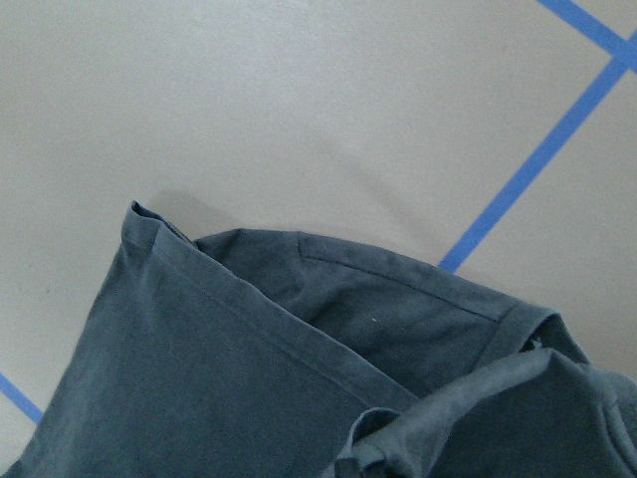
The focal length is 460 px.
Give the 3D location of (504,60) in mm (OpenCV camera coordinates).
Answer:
(100, -96, 249)

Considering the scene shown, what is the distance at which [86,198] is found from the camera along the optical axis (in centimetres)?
29.2

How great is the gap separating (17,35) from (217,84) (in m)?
0.142

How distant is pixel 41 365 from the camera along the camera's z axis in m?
0.302

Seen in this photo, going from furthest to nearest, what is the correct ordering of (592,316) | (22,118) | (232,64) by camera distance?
(22,118) → (232,64) → (592,316)

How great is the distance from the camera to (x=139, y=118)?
0.934 ft

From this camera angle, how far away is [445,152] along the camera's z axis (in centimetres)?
25.7

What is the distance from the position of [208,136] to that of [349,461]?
0.197 m

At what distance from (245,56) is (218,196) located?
8.5cm

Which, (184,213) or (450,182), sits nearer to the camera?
(450,182)

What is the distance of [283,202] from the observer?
272 mm

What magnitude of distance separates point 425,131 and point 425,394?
146 mm

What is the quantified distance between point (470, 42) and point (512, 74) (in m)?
0.029

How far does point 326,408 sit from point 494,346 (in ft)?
0.336

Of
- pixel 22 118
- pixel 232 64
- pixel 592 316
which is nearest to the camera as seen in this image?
pixel 592 316

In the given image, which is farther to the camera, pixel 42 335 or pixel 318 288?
pixel 42 335

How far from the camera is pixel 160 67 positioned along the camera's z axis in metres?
0.281

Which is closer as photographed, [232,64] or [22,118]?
[232,64]

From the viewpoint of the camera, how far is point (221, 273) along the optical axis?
27.0 cm

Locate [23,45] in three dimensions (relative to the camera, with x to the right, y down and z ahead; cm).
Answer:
(-19.2, -12.4, 29.6)

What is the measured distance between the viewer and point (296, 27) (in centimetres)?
26.7

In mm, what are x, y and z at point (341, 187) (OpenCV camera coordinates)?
(13, -29, 267)

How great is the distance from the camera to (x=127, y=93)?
28.5 centimetres
